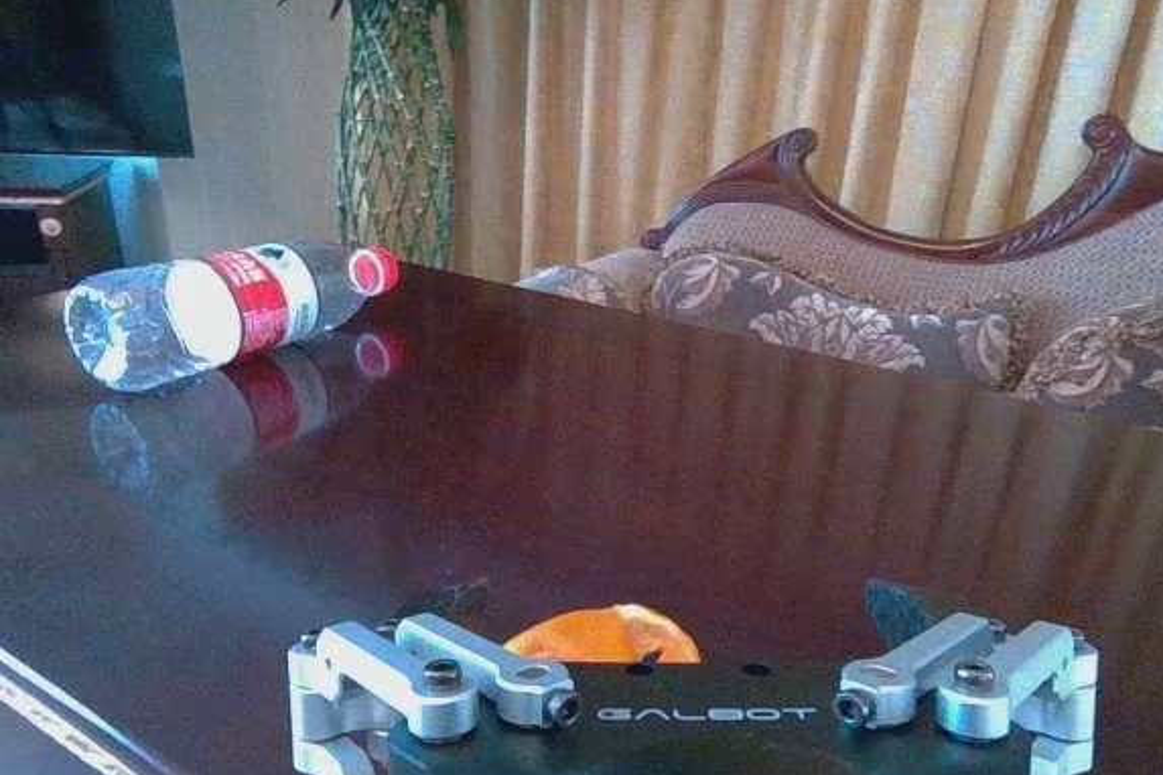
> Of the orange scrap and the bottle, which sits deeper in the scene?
bottle
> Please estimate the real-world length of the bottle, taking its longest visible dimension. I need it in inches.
8.0
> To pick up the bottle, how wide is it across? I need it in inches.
2.4
